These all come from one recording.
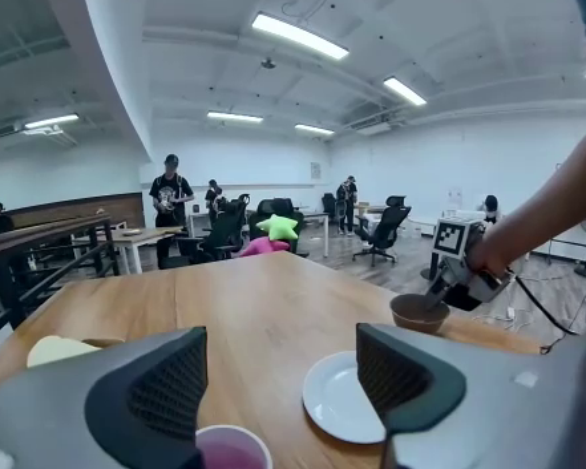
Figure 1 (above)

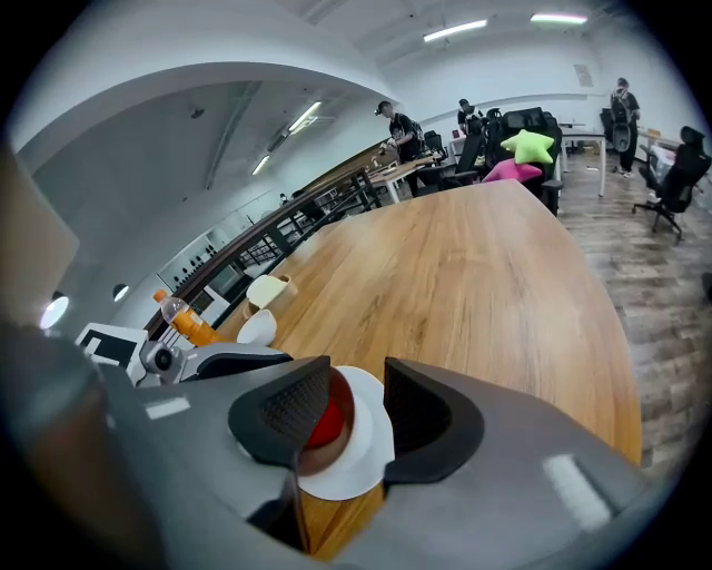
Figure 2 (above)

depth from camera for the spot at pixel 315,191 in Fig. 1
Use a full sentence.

The z-distance from the camera to the spot at pixel 315,191 in Fig. 1 is 710 cm.

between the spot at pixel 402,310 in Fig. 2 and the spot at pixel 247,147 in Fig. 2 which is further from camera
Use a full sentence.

Ranking the spot at pixel 402,310 in Fig. 2 and the spot at pixel 247,147 in Fig. 2 by depth, the farther comes out as the spot at pixel 247,147 in Fig. 2.

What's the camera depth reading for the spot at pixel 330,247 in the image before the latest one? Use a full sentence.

Judging by eye, the spot at pixel 330,247 in the image before the latest one is 430 cm from the camera.

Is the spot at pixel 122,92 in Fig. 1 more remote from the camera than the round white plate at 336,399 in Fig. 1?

Yep.

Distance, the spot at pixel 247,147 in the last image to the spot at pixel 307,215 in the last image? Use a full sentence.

The vector from the spot at pixel 247,147 in the last image to the spot at pixel 307,215 in the last image has a length of 413 cm.

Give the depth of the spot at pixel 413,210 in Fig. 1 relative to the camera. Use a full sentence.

The camera is separated from the spot at pixel 413,210 in Fig. 1 by 480 cm.

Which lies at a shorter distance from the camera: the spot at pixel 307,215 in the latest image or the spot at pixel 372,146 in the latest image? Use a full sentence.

Between the spot at pixel 307,215 in the latest image and the spot at pixel 372,146 in the latest image, the one more in the foreground is the spot at pixel 307,215 in the latest image.

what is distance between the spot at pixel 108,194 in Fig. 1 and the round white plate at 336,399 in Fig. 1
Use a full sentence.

The round white plate at 336,399 in Fig. 1 lies at a distance from the spot at pixel 108,194 in Fig. 1 of about 637 cm.

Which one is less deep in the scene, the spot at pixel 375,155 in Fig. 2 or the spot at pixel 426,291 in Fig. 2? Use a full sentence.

Between the spot at pixel 426,291 in Fig. 2 and the spot at pixel 375,155 in Fig. 2, the nearer to the camera turns out to be the spot at pixel 426,291 in Fig. 2.

